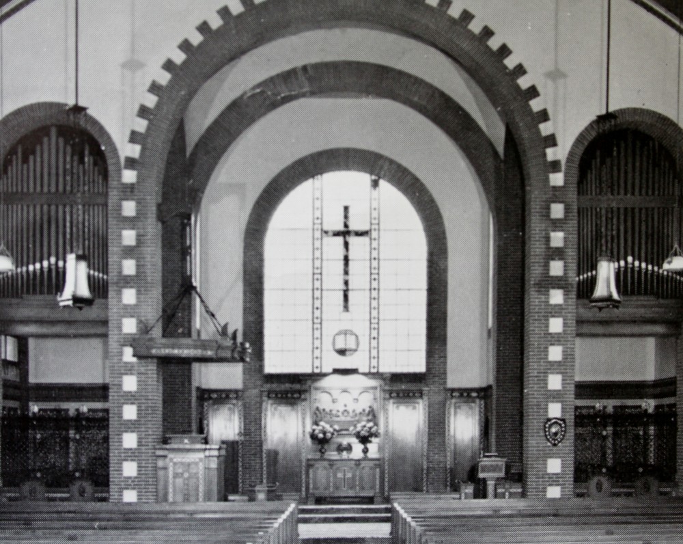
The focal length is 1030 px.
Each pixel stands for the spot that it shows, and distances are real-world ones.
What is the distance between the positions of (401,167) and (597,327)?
21.1 feet

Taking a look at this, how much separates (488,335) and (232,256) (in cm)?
551

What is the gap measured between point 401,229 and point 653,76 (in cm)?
736

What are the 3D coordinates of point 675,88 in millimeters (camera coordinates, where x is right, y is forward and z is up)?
(5111, 15742, 2809)

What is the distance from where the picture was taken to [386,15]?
620 inches

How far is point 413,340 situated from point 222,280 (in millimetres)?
4202

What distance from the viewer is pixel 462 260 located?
2133 centimetres

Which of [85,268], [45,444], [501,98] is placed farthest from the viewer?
[45,444]

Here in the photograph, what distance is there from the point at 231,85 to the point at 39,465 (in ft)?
26.3

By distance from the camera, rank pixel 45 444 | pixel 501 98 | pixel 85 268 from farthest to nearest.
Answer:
1. pixel 45 444
2. pixel 501 98
3. pixel 85 268

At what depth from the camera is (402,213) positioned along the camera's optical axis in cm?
2181

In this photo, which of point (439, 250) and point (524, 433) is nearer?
point (524, 433)

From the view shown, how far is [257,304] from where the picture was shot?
70.2 feet

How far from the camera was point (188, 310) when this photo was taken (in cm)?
1886

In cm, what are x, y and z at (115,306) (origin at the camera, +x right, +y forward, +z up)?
(-337, 1529, -51)

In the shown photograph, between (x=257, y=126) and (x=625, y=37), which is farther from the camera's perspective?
(x=257, y=126)

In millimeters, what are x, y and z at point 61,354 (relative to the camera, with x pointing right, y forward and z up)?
(-5507, 20234, -1621)

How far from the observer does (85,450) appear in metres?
19.4

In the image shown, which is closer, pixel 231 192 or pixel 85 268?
pixel 85 268

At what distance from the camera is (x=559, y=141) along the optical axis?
1562cm

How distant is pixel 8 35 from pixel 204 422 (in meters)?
8.87

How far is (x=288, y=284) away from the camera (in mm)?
21781

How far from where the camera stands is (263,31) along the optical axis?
15797 millimetres
